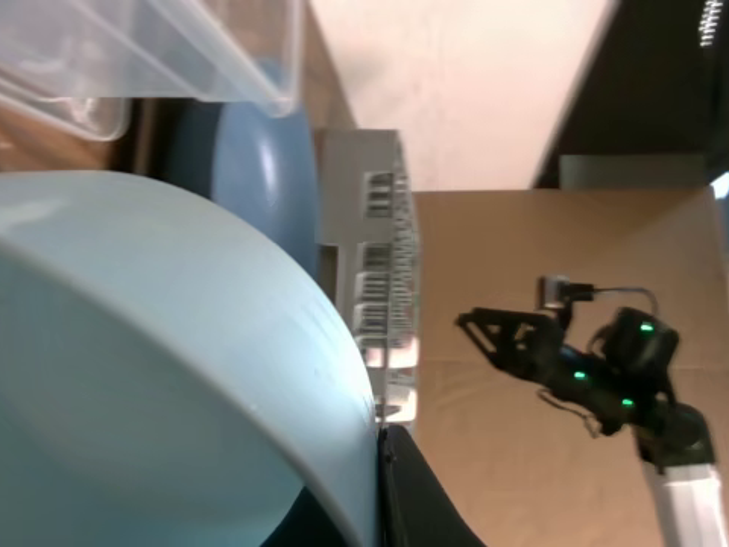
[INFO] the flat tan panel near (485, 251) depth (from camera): 1152mm
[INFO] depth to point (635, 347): 549mm
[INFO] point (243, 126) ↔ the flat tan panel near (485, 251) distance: 862mm
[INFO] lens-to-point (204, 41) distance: 151mm
